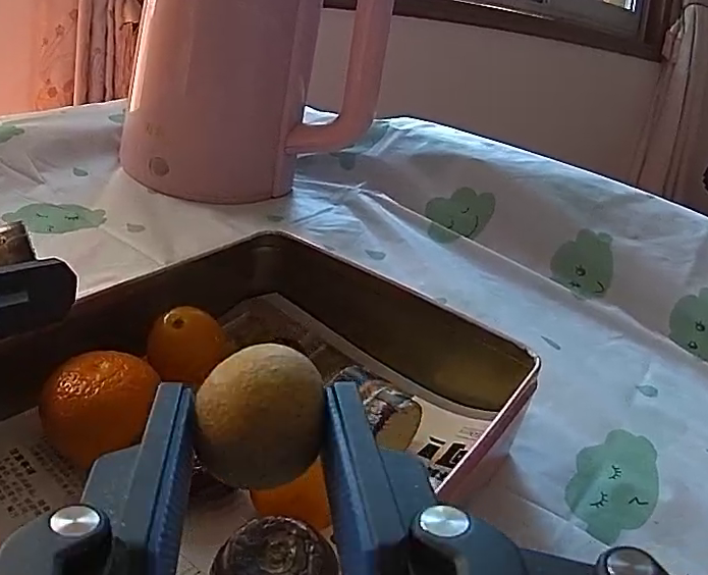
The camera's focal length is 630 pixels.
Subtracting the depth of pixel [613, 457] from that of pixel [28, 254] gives -10 centimeters.
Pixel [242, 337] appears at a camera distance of 30 centimeters.
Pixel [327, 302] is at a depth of 31 centimeters.
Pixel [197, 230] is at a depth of 39 centimeters.
